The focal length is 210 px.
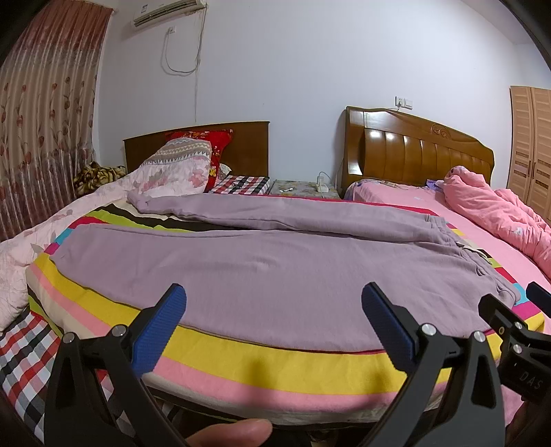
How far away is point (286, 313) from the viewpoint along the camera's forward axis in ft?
0.74

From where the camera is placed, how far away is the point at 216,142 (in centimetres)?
148.4

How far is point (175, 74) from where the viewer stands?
1432mm

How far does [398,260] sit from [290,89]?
5.371 feet

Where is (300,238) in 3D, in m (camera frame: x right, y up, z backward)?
(0.049, -0.021, -0.384)

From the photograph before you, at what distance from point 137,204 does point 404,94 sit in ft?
6.72

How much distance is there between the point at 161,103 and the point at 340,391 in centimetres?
223.3

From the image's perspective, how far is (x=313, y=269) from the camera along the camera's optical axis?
30.2cm

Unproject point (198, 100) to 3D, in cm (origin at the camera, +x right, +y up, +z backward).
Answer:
(-66.4, 111.1, -154.0)

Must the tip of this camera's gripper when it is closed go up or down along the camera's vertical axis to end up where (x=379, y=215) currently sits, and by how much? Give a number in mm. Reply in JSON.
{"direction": "up", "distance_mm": 64}

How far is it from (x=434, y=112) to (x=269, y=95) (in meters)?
1.52

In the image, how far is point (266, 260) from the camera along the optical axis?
0.32 m

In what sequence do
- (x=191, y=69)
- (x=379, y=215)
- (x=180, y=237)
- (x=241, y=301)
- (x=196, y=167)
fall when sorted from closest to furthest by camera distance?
1. (x=241, y=301)
2. (x=180, y=237)
3. (x=379, y=215)
4. (x=196, y=167)
5. (x=191, y=69)

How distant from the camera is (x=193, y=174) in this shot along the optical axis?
3.967ft

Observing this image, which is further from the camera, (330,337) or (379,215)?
(379,215)

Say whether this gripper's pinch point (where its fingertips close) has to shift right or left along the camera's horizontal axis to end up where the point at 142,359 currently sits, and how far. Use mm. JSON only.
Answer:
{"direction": "left", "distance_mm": 49}

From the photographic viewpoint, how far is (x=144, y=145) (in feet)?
5.58

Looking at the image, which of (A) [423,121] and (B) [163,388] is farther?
(A) [423,121]

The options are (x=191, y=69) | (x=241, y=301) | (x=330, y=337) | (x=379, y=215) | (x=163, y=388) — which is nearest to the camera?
(x=163, y=388)

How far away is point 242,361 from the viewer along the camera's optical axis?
0.546 feet

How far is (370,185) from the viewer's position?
128.0 centimetres

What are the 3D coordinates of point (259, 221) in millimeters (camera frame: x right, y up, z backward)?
(-28, 11, -417)

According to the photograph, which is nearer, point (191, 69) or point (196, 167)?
point (196, 167)

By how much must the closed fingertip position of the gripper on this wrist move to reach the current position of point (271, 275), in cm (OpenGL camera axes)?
(-0.3, -3.2, -15.8)

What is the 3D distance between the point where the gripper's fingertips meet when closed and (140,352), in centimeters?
8.9

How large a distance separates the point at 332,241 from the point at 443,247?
241mm

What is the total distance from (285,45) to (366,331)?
1.96 m
